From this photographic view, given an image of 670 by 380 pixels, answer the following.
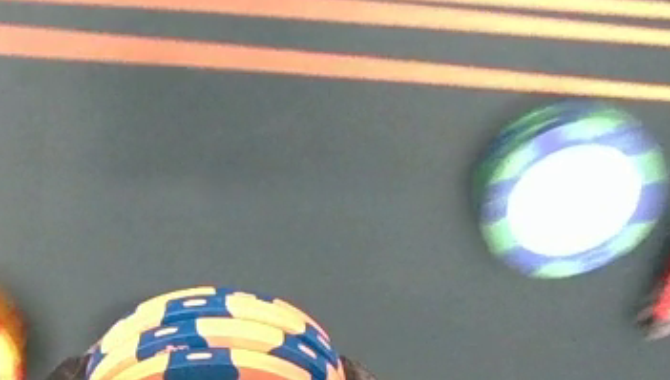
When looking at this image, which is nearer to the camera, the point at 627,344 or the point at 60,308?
the point at 60,308

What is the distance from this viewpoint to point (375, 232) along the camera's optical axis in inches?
8.71

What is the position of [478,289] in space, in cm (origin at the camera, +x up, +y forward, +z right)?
(-2.7, 23.0, 3.8)

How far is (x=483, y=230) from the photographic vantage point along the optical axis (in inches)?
8.83

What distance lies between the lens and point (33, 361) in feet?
0.732

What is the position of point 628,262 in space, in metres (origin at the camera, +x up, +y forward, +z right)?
(-0.020, 0.232, 0.078)

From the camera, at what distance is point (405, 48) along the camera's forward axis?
8.10 inches

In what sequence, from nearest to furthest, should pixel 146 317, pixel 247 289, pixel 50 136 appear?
pixel 146 317
pixel 50 136
pixel 247 289

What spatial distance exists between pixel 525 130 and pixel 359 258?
2.06 inches

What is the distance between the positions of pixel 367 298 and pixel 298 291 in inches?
0.75

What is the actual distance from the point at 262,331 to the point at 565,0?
0.122 m

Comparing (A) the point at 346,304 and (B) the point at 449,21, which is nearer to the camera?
(B) the point at 449,21

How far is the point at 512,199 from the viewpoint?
0.682ft

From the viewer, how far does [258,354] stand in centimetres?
12.1

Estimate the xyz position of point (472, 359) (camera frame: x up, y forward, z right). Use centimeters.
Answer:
(-4.8, 23.8, 3.8)

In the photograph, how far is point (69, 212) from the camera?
0.210m

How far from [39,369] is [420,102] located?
0.418 ft

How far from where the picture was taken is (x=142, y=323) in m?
0.128

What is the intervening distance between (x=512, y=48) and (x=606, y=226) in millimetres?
49

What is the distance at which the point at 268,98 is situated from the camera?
206mm

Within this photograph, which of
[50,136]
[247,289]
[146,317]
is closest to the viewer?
[146,317]

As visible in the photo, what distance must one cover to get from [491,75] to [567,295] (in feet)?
0.217

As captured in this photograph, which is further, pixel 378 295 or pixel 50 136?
pixel 378 295
